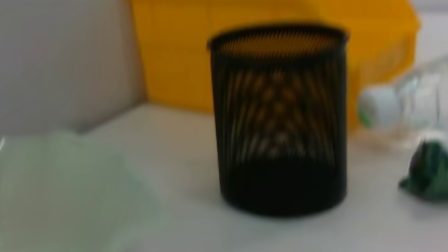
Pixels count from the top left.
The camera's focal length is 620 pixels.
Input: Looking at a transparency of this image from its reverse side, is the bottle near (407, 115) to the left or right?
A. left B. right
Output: A.
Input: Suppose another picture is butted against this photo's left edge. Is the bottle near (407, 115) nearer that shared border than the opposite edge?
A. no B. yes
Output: A.
